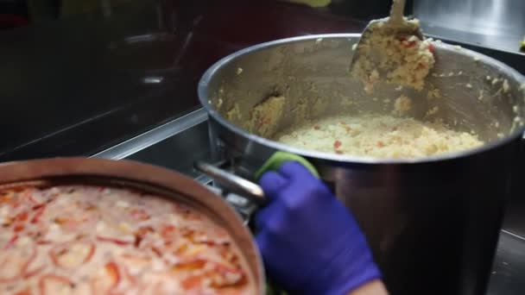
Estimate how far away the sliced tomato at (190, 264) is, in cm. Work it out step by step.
Edges: (173, 266), (208, 261)
Actual size ≈ 3.5 cm
Size in pixels = √((208 − 173)² + (266 − 261)²) = 35 px
Focal length ≈ 500 px
Depth = focal length × actual size / size in pixels = 500 × 3.5 / 35 = 50.0 cm
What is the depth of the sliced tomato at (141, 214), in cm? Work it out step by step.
Edges: (130, 213), (150, 215)
Actual size ≈ 2.2 cm
Size in pixels = √((150 − 130)² + (215 − 213)²) = 20 px
Depth = focal length × actual size / size in pixels = 500 × 2.2 / 20 = 55.0 cm
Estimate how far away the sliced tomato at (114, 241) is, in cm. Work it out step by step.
Edges: (96, 238), (133, 243)
Actual size ≈ 4.0 cm
Size in pixels = √((133 − 96)² + (243 − 238)²) = 37 px
Depth = focal length × actual size / size in pixels = 500 × 4.0 / 37 = 54.1 cm
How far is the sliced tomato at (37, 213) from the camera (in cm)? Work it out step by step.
Edges: (40, 204), (33, 223)
Actual size ≈ 2.3 cm
Size in pixels = √((40 − 33)² + (223 − 204)²) = 20 px
Depth = focal length × actual size / size in pixels = 500 × 2.3 / 20 = 57.5 cm
